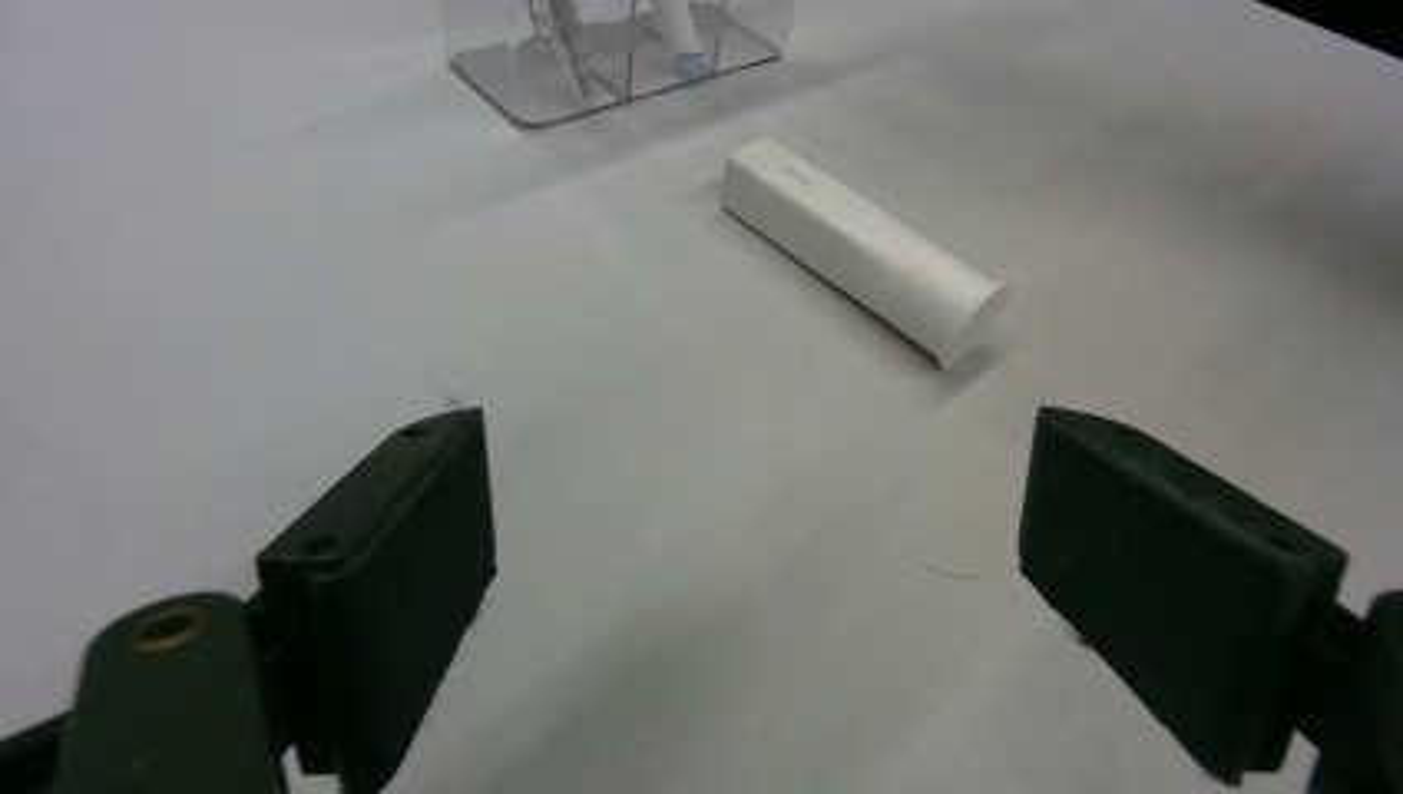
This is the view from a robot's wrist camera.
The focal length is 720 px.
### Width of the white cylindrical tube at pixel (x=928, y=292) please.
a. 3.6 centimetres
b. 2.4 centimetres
b

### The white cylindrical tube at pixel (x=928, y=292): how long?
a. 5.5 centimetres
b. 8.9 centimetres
b

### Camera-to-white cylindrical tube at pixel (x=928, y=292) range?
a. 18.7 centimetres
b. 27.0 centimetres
a

